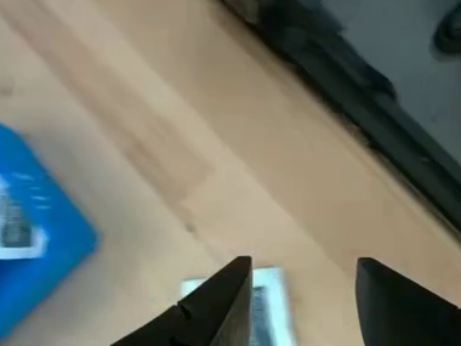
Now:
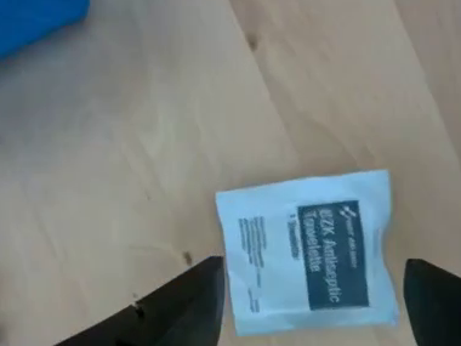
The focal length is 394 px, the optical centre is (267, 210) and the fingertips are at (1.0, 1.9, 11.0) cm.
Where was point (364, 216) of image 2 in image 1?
[267, 296]
